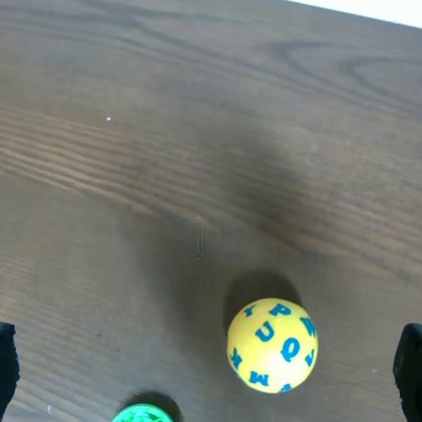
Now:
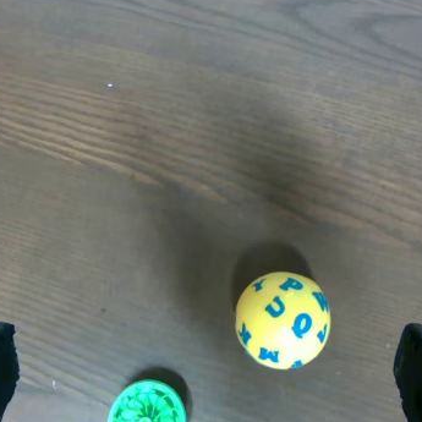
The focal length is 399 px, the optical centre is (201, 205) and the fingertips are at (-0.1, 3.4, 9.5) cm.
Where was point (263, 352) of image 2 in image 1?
[253, 376]
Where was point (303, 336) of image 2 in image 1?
[292, 360]
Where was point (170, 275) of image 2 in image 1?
[164, 302]
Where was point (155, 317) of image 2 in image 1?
[149, 342]
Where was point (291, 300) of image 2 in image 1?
[280, 324]
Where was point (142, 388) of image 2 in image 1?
[136, 412]
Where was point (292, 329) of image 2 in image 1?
[281, 353]
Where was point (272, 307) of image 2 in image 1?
[261, 332]
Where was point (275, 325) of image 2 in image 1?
[265, 349]
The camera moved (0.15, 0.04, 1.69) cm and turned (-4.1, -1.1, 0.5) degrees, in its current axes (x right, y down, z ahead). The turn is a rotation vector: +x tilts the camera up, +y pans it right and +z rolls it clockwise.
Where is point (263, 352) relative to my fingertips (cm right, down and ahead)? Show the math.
Match in image 1: (253, 376)
Lens distortion: small
With the camera's turn undone = (253, 376) rotated by (4.1, 1.1, -0.5) degrees = (261, 343)
Parallax in y = 343 - 352 = -9 px, too small to triangulate
Estimated depth ≈ 25.5 cm
Right of the camera = (x - centre x) · depth / focal length = (263 - 201) · 25.5 / 399 = 4.0 cm
Down from the camera = (y - centre y) · depth / focal length = (352 - 205) · 25.5 / 399 = 9.4 cm
Offset = (right, down, depth) - fingertips = (4.0, 9.4, 25.5) - (-0.1, 3.4, 9.5) = (4.1, 6.0, 16.0) cm
Would the fingertips close on that exact spot? no
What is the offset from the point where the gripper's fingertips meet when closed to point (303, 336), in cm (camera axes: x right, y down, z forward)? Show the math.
Match in image 1: (292, 360)
Lens distortion: small
With the camera's turn undone = (292, 360) rotated by (4.1, 1.1, -0.5) degrees = (299, 328)
Parallax in y = 328 - 336 = -8 px, too small to triangulate
Estimated depth ≈ 24.9 cm
Right of the camera ≈ 6.5 cm
Down from the camera ≈ 8.3 cm
Offset = (right, down, depth) - fingertips = (6.5, 8.3, 24.9) - (-0.1, 3.4, 9.5) = (6.6, 4.9, 15.4) cm
Would the fingertips close on that exact spot? no
